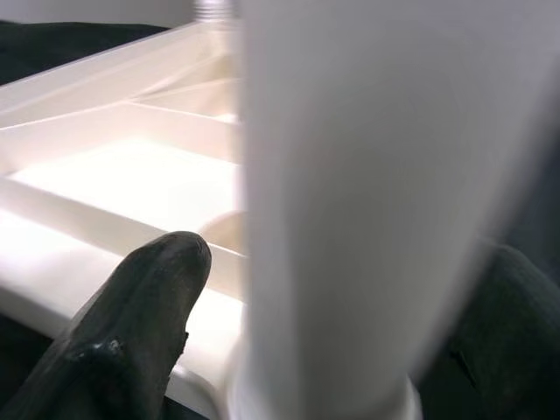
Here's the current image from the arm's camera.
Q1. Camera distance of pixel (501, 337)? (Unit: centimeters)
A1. 7.1 cm

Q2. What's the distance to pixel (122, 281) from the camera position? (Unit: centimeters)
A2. 6.8 cm

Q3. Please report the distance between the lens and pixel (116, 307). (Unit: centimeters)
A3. 6.0 cm

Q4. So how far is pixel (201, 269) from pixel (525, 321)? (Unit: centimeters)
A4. 7.0 cm

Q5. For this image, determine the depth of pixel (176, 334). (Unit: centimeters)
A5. 7.4 cm

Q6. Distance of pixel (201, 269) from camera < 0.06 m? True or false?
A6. false

